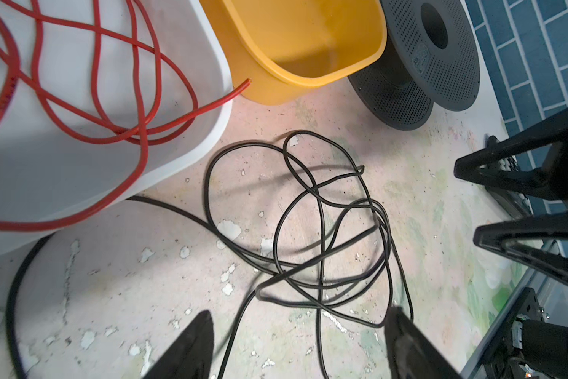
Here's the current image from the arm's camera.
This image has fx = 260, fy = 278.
Prompt: Shifting the gripper to the camera's right: is that moving closer to the grey spool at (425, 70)?
Response: yes

Prompt: Would the white bin at (34, 175) mostly fit inside a crop of the image's right half?
Response: no

Prompt: Laying a cloth over one half of the frame, right or left, which half leaves the grey spool uncovered?
Response: left

